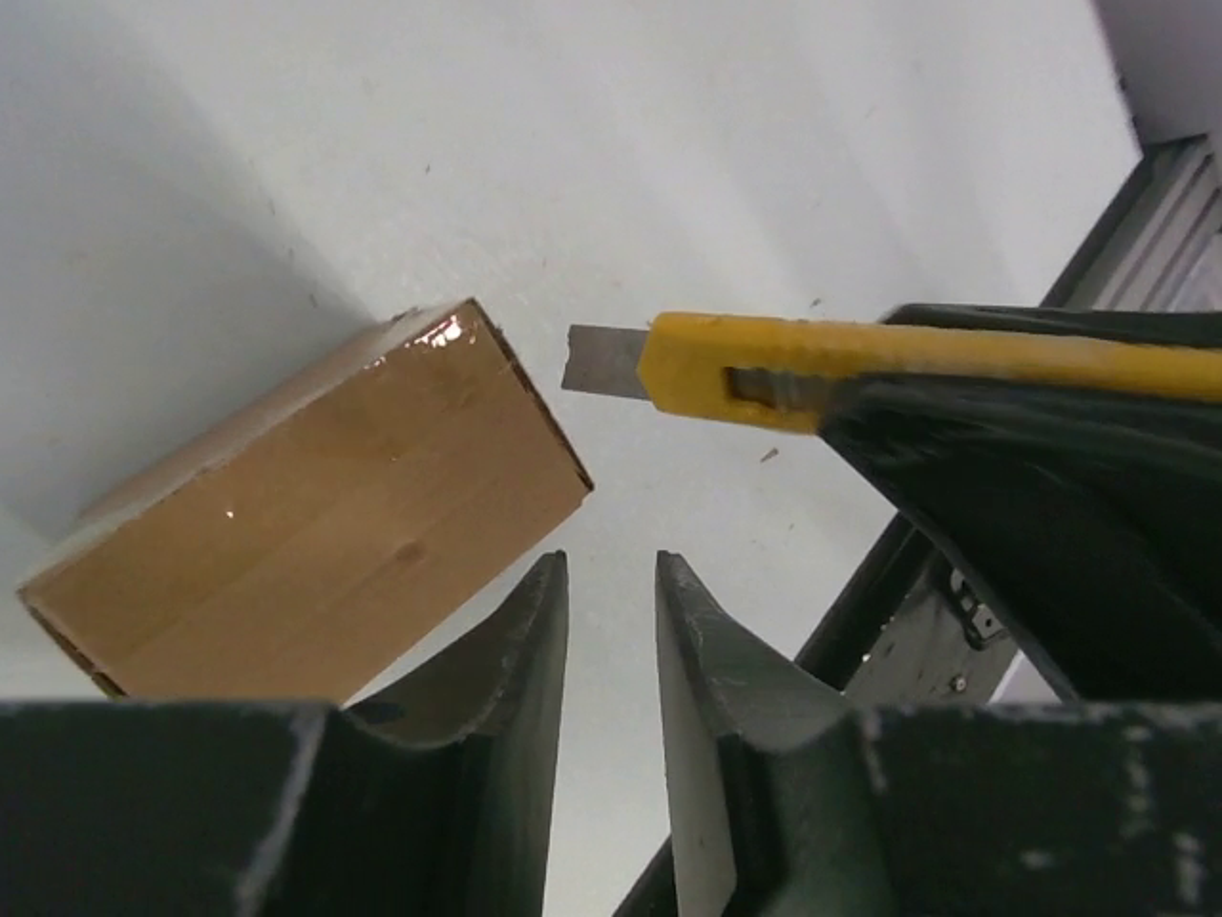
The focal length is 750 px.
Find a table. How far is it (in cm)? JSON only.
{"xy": [764, 134], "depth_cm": 34.0}
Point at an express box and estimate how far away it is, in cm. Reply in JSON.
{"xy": [308, 537], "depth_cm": 16.2}
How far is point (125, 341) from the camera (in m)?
0.224
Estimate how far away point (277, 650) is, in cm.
16.1
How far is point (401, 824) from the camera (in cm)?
5.1
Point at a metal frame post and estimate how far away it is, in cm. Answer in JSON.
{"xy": [1146, 213], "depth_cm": 51.9}
